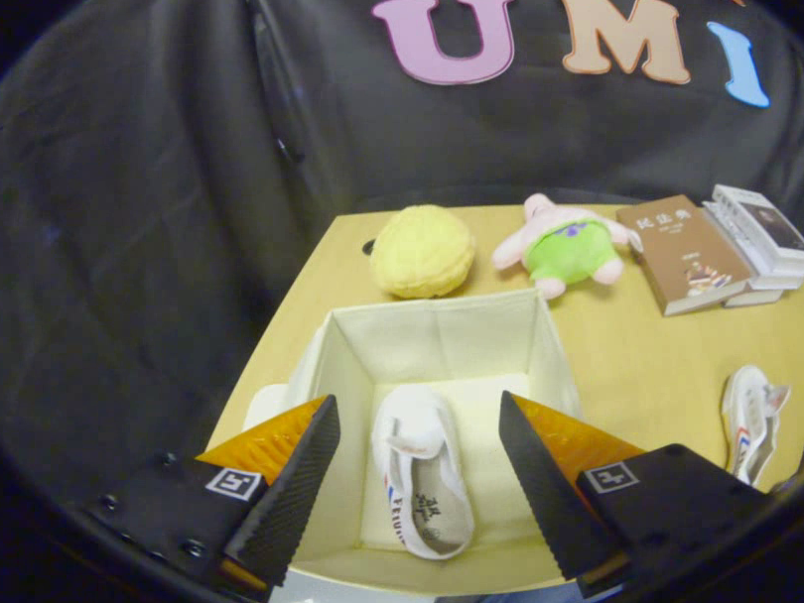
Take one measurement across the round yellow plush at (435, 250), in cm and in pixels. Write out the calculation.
True span ≈ 16.1 cm
Opposite edges: (369, 254), (475, 249)
Span in the image = √((475 − 369)² + (254 − 249)²) = 106 px
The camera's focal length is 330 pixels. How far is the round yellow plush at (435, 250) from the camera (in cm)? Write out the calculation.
Depth = focal length × true span / span in the image = 330 × 16.1 / 106 = 50.1 cm
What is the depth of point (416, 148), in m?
0.769
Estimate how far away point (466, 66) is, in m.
0.585
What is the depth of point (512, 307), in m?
0.279
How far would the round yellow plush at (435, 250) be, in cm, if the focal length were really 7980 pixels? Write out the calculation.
Depth = focal length × true span / span in the image = 7980 × 16.1 / 106 = 1212.1 cm
